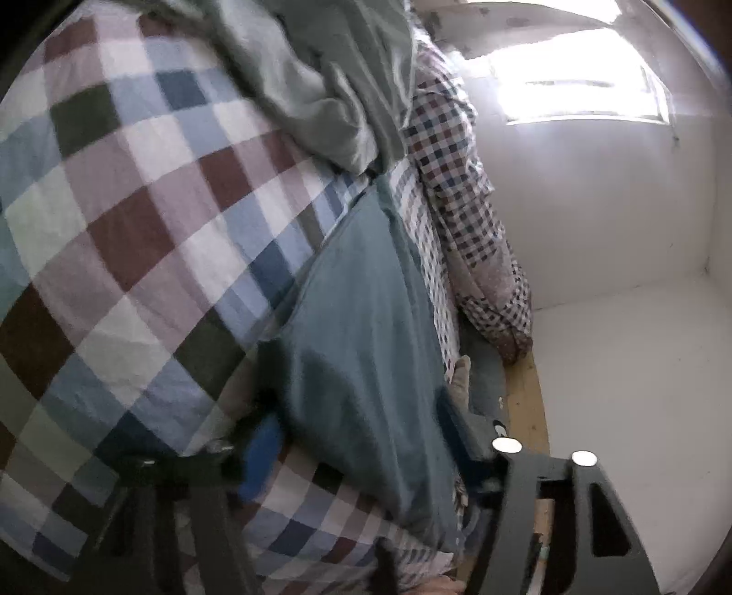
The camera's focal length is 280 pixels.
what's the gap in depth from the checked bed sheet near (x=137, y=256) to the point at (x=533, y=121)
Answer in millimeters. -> 817
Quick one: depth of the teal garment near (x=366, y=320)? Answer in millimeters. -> 170
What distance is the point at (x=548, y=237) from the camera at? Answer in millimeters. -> 1257
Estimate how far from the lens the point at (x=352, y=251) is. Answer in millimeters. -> 179
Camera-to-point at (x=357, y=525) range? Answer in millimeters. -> 155
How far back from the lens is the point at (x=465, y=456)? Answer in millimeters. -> 75
